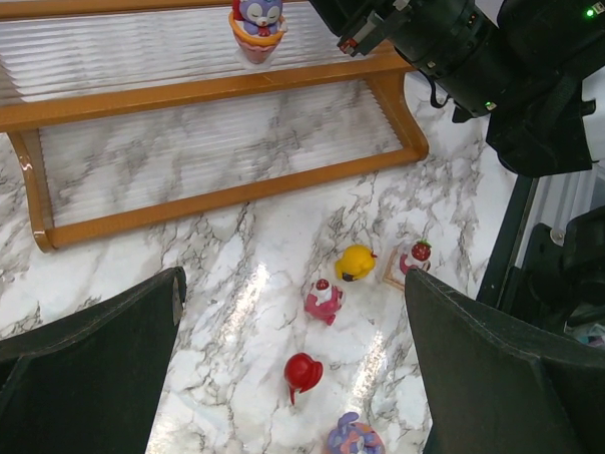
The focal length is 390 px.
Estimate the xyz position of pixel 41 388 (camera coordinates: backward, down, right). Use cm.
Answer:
(-7.2, 3.0, -4.8)

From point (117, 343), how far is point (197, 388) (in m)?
0.332

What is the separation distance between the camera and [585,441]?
5.6 cm

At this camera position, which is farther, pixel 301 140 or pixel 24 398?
pixel 301 140

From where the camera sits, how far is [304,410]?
1.333 ft

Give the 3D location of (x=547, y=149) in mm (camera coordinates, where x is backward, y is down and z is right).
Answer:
(-298, -60, 190)

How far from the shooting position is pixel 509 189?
1.956 ft

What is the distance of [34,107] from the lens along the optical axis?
12.70 inches

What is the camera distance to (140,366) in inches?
4.43

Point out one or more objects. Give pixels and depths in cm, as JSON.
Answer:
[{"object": "yellow toy", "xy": [356, 265], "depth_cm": 43.5}, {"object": "red toy", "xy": [301, 374], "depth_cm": 37.6}, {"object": "pink toy", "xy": [325, 299], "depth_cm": 40.3}]

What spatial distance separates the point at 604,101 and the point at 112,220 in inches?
18.06

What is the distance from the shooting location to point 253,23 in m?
0.346

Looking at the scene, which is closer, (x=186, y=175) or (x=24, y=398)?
(x=24, y=398)

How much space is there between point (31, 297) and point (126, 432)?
0.381 metres

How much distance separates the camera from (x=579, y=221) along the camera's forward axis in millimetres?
439

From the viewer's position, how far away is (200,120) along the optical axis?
541 millimetres

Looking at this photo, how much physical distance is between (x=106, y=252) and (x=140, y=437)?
0.371 metres

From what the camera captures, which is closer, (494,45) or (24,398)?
(24,398)
